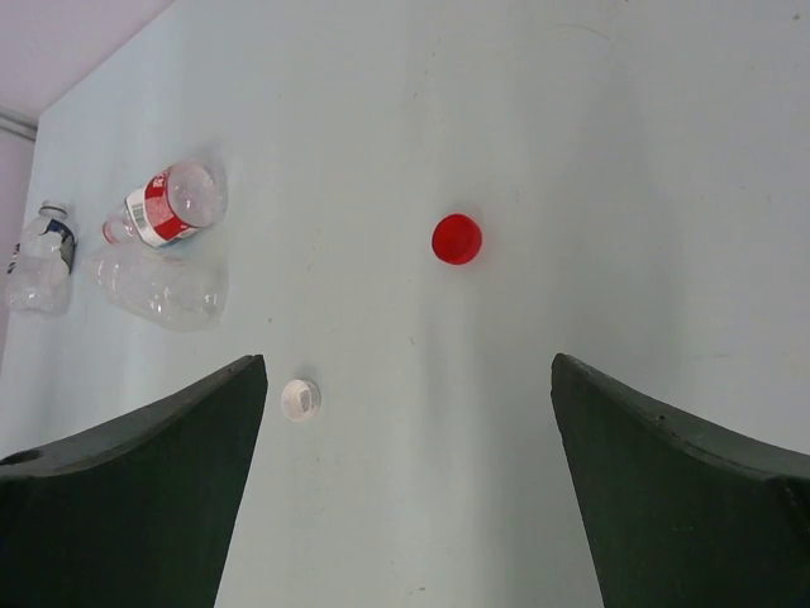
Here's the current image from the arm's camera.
Which direction should the gripper move sideways to give the white cap at [301, 395] a wide berth? Return JSON. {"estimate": "right"}
Someone wants to drag the white cap at [301, 395] to the red cap at [457, 234]. Do they drag it right or left in the picture? Return JSON. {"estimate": "right"}
After a forward step of 4.3 inches, would the gripper's fingertips sit short of the red cap at [457, 234]? Return JSON. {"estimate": true}
With respect to the picture, does the white cap at [301, 395] head down or up to reach the red cap at [457, 234]? Return JSON. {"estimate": "up"}
